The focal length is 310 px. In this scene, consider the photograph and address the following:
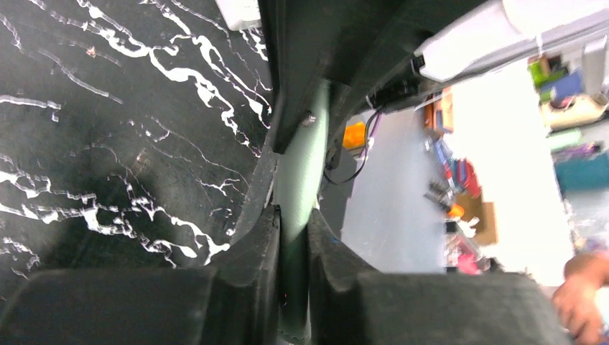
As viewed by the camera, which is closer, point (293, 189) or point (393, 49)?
point (393, 49)

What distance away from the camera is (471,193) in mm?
806

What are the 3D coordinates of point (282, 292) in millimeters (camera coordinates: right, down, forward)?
(-6, 43, 114)

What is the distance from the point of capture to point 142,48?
246 mm

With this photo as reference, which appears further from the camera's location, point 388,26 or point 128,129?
point 128,129

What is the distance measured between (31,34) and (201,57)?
0.12m

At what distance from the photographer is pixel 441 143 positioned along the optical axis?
77.0 centimetres

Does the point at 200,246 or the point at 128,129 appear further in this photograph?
the point at 200,246

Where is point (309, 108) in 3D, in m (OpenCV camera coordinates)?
(0.004, -0.026, 0.119)

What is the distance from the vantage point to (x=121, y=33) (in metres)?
0.23

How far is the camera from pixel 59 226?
185 millimetres

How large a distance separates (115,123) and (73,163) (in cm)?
4.0

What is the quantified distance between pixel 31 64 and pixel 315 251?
21.7 centimetres

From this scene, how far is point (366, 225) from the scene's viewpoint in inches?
17.86

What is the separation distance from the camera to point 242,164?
30.1cm

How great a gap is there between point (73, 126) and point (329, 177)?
0.28m

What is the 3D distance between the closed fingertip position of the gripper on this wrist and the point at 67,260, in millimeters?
145

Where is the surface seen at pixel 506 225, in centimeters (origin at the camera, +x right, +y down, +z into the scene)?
(132.5, 31.7, 195.9)

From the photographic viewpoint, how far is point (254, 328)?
0.06m

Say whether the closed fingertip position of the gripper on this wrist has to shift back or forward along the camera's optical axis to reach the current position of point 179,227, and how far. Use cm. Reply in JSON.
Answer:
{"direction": "forward", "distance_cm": 9.2}

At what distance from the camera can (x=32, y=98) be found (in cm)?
18.7

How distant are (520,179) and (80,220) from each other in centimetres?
240.6

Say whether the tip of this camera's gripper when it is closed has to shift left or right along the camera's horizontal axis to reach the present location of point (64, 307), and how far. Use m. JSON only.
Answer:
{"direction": "left", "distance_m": 0.021}

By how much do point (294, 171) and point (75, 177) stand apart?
6.28 inches

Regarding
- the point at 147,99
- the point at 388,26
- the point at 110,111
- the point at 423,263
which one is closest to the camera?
the point at 388,26

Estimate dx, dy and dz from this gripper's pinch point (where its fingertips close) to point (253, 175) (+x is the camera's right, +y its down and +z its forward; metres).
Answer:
(-0.042, -0.018, 0.161)

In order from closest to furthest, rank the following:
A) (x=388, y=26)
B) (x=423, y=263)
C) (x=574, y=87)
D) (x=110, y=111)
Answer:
(x=388, y=26)
(x=110, y=111)
(x=423, y=263)
(x=574, y=87)
